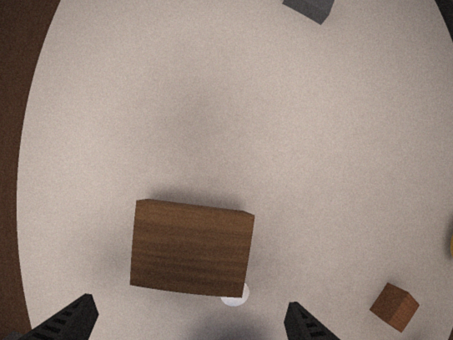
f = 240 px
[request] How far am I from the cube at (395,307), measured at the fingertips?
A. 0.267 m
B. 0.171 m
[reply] B.
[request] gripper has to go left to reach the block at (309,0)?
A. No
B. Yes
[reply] A.
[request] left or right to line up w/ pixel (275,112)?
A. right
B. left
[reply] A.
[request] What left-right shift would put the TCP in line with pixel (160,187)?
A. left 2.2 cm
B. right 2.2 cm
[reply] A.
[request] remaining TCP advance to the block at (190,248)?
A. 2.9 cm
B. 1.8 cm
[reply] A.
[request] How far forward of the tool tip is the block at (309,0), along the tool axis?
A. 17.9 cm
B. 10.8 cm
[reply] B.
